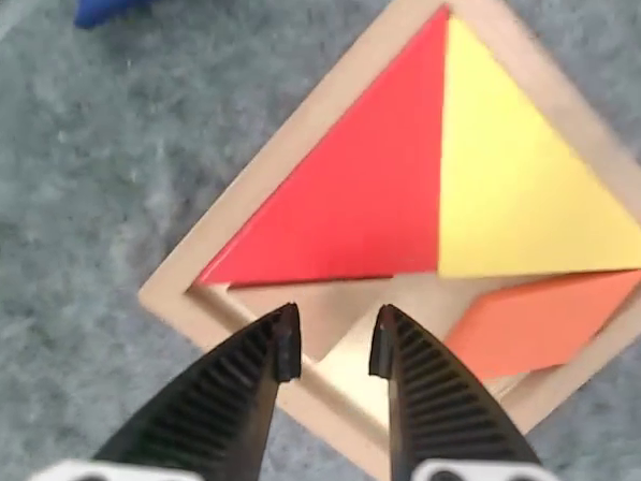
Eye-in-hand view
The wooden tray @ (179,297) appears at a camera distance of 13.9 cm.
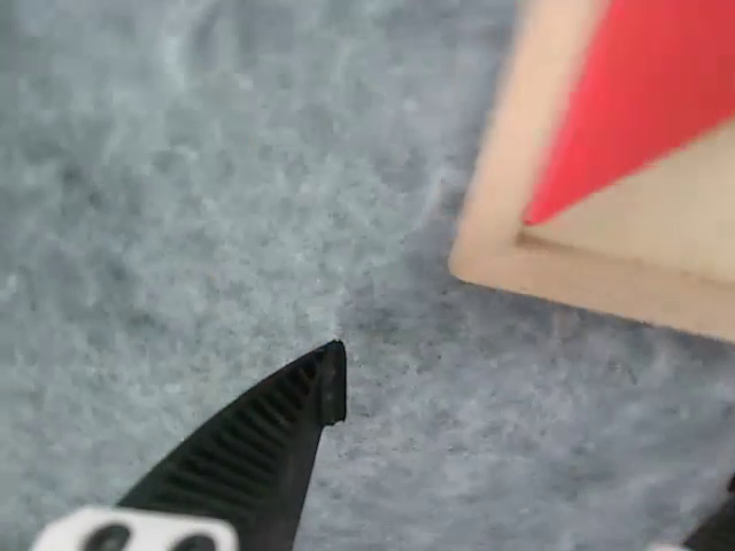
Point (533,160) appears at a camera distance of 9.9 cm.
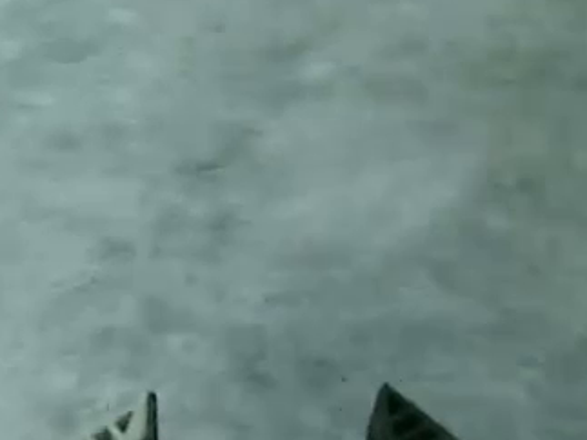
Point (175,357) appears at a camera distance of 15.7 cm.
